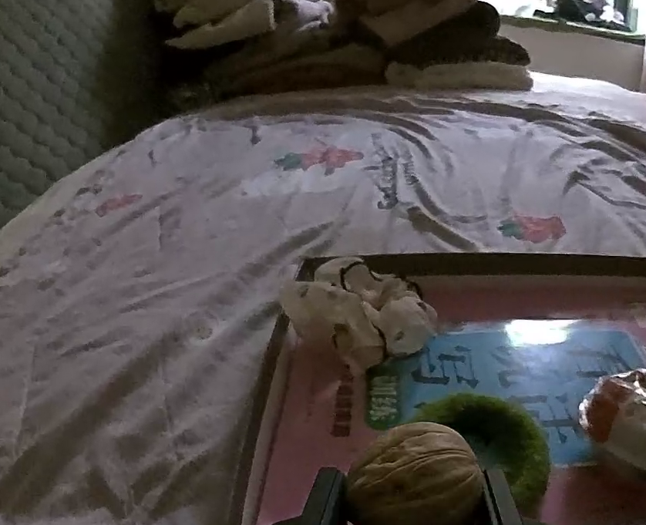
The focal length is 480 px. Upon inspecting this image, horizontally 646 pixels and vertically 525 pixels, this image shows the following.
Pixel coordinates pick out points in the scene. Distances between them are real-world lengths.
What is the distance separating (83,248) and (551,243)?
1.572 ft

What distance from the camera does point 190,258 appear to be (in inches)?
16.78

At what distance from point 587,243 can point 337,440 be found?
314mm

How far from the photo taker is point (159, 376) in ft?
0.958

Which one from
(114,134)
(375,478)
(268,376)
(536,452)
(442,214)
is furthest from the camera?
(114,134)

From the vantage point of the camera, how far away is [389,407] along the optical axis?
249 mm

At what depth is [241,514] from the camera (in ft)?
0.577

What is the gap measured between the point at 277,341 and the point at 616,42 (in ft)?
9.968

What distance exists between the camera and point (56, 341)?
34.2 centimetres

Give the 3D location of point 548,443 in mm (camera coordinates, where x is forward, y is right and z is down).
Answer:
(206, 112, 89)

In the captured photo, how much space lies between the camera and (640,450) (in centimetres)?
15.2

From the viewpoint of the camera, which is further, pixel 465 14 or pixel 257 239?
pixel 465 14

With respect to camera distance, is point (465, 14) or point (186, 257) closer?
point (186, 257)

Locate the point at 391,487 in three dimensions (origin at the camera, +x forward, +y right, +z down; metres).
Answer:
(0.096, 0.014, 0.049)

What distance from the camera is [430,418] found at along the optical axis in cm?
20.9

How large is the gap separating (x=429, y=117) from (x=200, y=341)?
598 mm

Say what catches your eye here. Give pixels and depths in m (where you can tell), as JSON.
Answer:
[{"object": "walnut", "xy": [412, 493], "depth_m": 0.093}, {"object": "green ring", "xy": [504, 432]}]

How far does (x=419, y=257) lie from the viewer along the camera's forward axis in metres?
0.340
